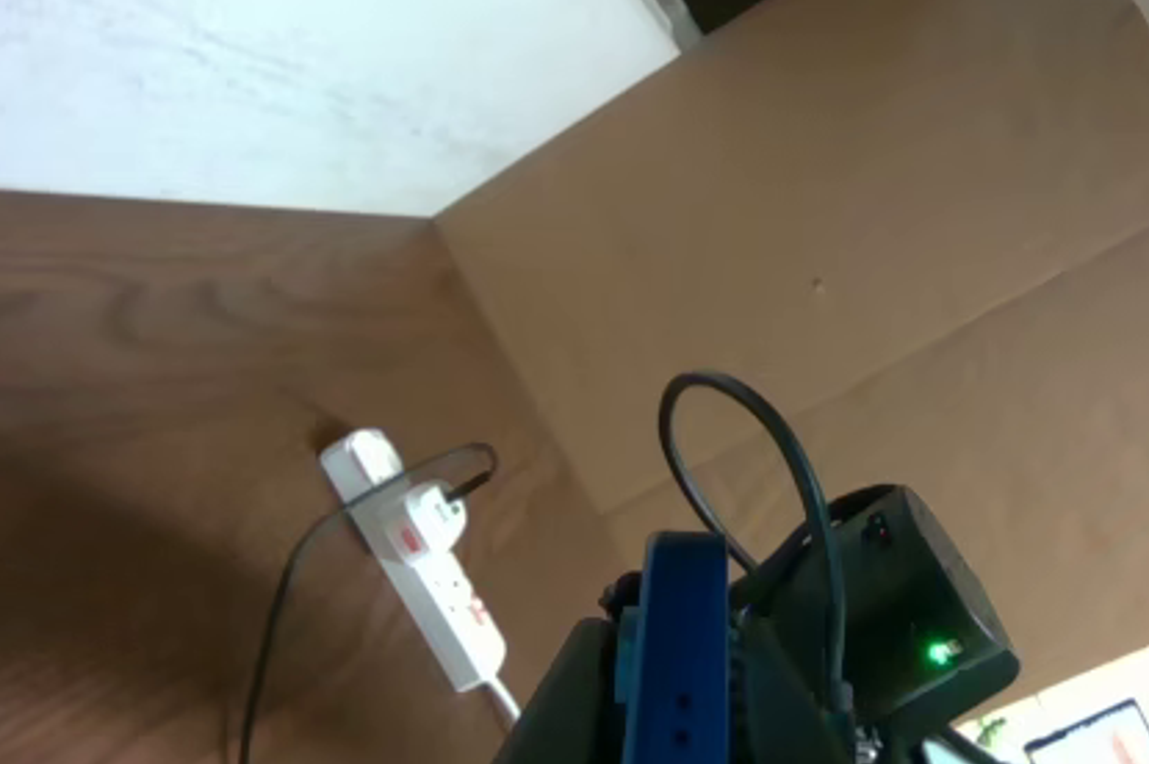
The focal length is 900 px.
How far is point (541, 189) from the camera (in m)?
1.036
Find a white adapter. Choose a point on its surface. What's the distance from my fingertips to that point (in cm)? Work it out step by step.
Where the fingertips would meet: pixel (667, 667), depth ~ 9.5 cm
White adapter: pixel (408, 519), depth ~ 62.6 cm
Ahead = object depth - fingertip depth = 62.6 - 9.5 = 53.1 cm
Right of the fingertips ~ -18.6 cm
Down from the fingertips ~ 8.4 cm
Straight-line distance = sqrt(ahead**2 + right**2 + down**2) = sqrt(53.1**2 + (-18.6)**2 + 8.4**2) = 56.9 cm
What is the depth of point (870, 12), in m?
0.932
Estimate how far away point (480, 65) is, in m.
0.720
